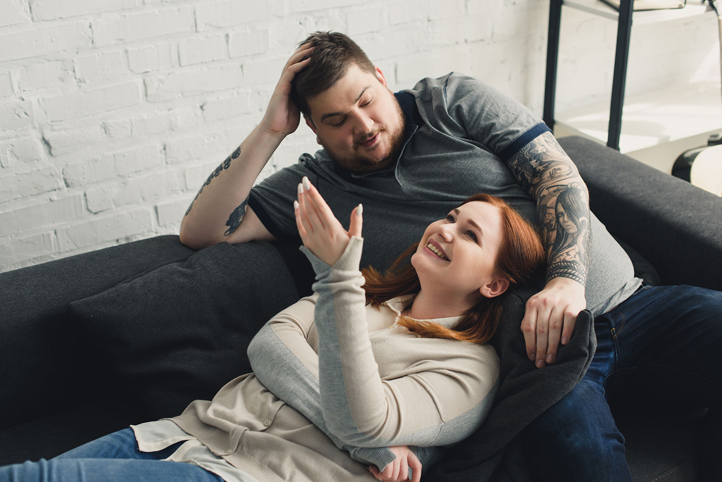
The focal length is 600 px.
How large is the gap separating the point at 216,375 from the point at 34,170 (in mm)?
1107

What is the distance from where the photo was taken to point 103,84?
79.8 inches

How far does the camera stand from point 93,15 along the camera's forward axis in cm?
194

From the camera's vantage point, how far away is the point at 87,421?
1.42 m

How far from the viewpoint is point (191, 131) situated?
88.1 inches

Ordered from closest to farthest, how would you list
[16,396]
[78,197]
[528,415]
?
[528,415] → [16,396] → [78,197]

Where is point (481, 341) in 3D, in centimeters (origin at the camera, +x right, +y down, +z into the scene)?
(25, 21, 124)

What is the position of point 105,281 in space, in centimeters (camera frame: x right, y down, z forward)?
(-63, 10, 148)

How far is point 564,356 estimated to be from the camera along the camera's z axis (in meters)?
1.11

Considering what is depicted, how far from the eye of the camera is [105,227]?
7.24 ft

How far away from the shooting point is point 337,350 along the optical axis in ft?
3.14

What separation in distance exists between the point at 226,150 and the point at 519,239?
1402 mm

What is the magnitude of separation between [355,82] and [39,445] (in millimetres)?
1137

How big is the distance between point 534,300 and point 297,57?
896 mm

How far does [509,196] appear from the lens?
1554 millimetres

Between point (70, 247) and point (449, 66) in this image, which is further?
point (449, 66)

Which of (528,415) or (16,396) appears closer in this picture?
(528,415)

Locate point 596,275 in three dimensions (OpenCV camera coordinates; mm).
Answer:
(555, 81, 1420)

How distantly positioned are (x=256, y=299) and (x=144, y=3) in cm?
115

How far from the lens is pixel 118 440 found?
1.16 metres

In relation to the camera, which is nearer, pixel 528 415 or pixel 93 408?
pixel 528 415

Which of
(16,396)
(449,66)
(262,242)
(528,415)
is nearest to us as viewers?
(528,415)

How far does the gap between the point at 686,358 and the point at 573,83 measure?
6.48ft
